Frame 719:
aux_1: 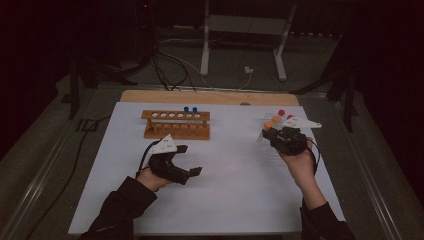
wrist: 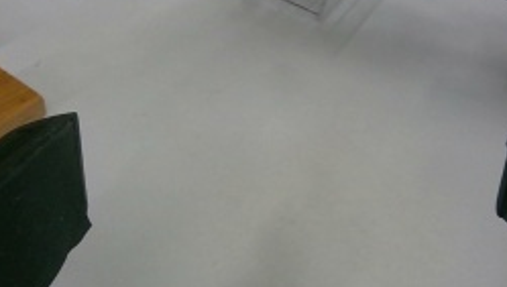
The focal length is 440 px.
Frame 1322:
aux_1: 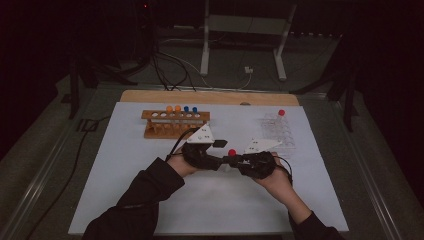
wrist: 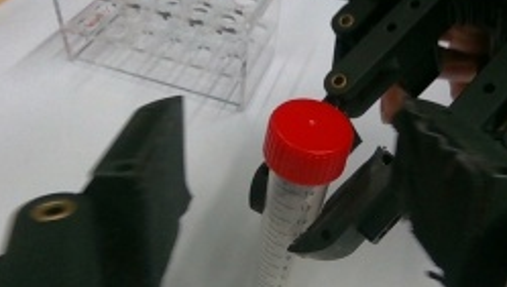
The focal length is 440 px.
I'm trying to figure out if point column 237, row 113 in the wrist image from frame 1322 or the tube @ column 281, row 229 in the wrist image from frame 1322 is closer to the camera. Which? The tube @ column 281, row 229 in the wrist image from frame 1322.
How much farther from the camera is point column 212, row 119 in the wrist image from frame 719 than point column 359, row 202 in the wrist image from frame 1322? 14.0cm.
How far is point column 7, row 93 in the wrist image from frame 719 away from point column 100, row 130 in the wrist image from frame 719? About 5.2cm.
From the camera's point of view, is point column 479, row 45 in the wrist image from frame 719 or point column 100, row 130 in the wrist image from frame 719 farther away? Point column 479, row 45 in the wrist image from frame 719.
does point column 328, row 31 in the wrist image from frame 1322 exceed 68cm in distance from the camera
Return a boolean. False
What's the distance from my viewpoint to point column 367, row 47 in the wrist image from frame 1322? About 14.3cm.
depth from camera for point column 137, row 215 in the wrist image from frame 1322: About 7.8cm.
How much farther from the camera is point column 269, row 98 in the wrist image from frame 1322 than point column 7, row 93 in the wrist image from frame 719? 11.6cm.
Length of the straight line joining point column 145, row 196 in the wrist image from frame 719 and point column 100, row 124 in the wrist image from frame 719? About 5.4cm.
